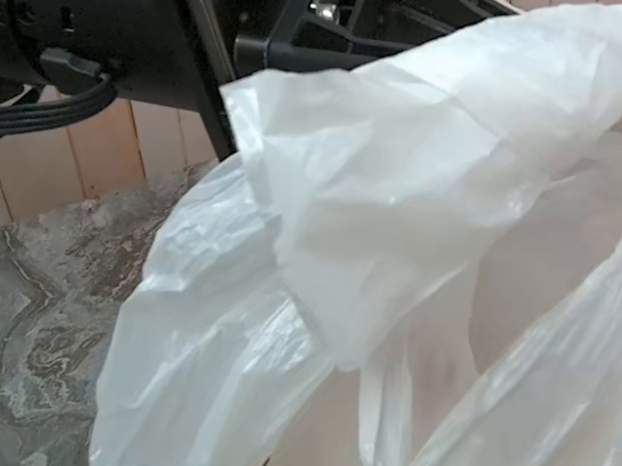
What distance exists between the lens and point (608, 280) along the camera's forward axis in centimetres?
12.9

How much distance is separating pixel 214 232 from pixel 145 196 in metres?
0.51

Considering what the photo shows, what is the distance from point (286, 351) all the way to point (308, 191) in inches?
2.22

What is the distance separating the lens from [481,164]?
0.353ft

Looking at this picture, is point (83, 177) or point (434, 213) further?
point (83, 177)

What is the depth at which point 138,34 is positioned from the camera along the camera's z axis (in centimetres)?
17.6

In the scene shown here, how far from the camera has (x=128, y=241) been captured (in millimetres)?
587

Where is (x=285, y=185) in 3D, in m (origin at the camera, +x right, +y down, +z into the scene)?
(-0.004, -0.008, 0.107)

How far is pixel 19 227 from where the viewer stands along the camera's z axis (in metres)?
0.62

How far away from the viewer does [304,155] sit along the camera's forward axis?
10.6cm

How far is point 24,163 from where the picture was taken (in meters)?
0.69

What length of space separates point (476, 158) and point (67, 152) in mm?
667

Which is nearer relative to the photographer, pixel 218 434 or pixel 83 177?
pixel 218 434

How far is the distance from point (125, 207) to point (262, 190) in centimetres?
55.2

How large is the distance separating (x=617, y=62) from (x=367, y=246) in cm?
6.0

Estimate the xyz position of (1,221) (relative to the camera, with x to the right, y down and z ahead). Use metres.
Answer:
(-0.309, -0.018, 0.709)

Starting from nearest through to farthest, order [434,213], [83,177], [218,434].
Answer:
[434,213] < [218,434] < [83,177]

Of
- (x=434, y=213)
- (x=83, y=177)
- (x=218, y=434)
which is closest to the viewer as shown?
(x=434, y=213)

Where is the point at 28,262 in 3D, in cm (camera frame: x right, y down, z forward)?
(-22.9, 1.8, 57.7)

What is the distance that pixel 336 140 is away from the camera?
0.11m

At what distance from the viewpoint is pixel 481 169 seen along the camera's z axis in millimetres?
108
